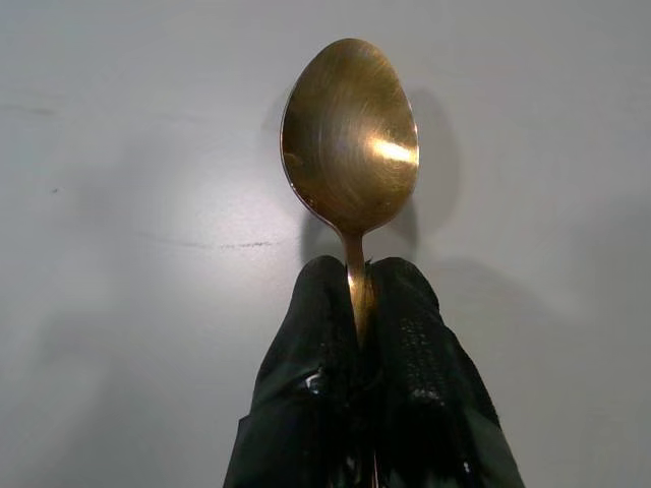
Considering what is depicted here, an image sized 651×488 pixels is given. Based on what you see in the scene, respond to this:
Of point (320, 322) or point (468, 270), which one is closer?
point (320, 322)

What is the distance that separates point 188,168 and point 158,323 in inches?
1.97

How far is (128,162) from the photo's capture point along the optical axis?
13.5 centimetres

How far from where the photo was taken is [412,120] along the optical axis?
114 millimetres

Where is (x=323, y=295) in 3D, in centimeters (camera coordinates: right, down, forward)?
(0.0, 1.0, 7.4)

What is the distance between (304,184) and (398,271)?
0.124 ft

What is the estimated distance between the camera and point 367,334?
0.266ft

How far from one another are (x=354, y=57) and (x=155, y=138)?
0.071 metres

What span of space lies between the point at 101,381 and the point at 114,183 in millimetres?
61

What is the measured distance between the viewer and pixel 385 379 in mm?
65

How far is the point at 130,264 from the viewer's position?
0.418 feet

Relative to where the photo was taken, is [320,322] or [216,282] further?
[216,282]

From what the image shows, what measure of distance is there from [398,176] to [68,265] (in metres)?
0.104

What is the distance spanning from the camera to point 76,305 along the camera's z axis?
124mm

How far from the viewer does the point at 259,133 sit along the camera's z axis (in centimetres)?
13.7

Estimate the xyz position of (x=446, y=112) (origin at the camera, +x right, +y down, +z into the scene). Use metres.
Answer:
(0.040, -0.043, 0.137)

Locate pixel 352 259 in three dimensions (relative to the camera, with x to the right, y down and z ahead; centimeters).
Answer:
(0.7, 0.5, 10.4)

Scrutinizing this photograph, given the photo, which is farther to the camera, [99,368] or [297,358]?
[99,368]

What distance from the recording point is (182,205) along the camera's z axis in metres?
0.131

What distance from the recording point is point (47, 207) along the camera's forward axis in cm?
13.2
